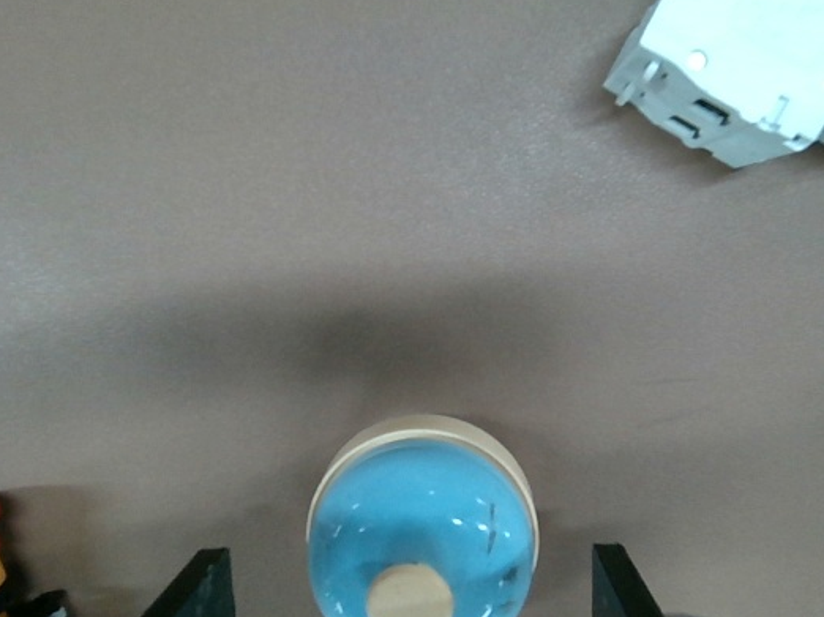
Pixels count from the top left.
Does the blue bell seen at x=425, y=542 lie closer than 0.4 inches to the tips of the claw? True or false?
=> false
